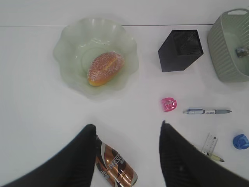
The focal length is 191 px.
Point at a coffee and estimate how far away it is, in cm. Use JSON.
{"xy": [116, 167], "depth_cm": 41.4}
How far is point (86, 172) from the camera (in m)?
0.095
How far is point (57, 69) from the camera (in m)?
0.518
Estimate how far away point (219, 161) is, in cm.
51.1
